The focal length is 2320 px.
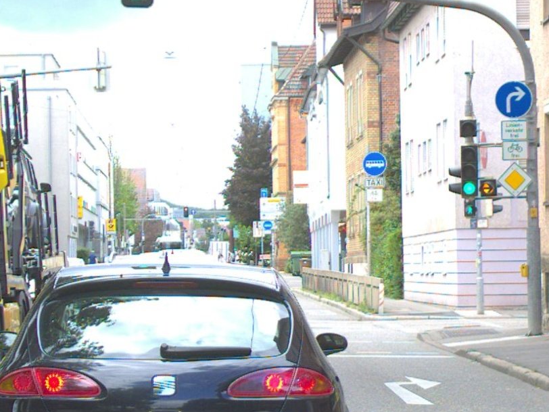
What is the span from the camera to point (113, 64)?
53.4 meters

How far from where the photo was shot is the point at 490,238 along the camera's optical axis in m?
52.1

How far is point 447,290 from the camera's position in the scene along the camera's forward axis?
5868 centimetres

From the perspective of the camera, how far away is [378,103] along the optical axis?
263 feet

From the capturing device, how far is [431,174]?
62589 mm

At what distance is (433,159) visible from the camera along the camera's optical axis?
205ft

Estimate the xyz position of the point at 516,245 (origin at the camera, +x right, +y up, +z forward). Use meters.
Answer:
(5.45, -0.90, 52.14)

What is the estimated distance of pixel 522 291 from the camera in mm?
52078

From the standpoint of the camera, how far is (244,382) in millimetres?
10014

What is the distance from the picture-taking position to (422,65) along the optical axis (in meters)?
64.5
